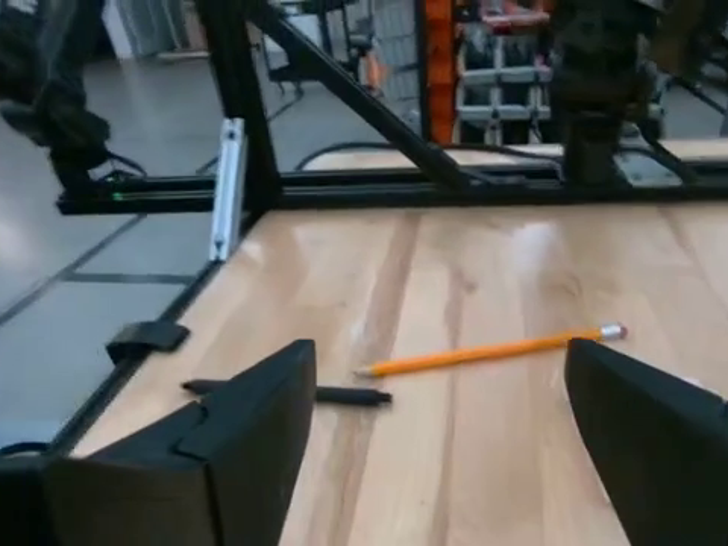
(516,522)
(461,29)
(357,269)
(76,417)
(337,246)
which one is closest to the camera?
(516,522)

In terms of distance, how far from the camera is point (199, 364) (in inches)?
14.16

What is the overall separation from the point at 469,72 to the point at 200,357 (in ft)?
6.297

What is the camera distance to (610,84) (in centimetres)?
42.3

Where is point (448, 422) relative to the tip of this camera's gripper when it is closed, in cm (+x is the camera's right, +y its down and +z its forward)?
(3.3, 6.9, 17.8)

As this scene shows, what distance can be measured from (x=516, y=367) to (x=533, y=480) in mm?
82

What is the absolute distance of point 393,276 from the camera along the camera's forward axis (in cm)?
42.6

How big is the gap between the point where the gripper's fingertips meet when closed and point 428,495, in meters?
0.171

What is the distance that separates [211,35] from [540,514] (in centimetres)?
48.6

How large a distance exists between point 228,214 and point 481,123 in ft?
5.804

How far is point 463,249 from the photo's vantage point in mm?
448

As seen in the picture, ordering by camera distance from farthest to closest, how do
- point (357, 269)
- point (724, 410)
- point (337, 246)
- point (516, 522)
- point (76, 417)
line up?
point (337, 246), point (357, 269), point (76, 417), point (516, 522), point (724, 410)

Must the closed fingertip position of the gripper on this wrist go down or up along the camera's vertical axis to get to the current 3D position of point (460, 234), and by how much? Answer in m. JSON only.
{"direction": "up", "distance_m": 0.057}

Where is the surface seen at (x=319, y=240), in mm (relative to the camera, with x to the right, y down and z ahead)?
(-45, -33, 500)

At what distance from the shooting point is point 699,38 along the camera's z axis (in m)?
0.245

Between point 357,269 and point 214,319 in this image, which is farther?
point 357,269

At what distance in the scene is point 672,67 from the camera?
0.253 meters

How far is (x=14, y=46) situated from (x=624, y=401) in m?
0.662

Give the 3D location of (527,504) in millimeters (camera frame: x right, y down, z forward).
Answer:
(81, 115, 237)

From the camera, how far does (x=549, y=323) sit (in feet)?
1.141

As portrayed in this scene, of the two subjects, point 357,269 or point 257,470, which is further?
point 357,269

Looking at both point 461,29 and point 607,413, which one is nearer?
point 607,413

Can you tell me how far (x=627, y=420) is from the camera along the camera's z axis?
3.12 inches

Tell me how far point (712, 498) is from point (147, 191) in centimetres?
66.4

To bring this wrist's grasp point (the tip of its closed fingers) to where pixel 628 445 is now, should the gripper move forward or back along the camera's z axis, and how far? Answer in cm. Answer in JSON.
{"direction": "back", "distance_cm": 2.9}

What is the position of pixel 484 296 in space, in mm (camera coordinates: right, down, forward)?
(96, 19, 384)

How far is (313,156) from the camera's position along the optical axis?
0.673m
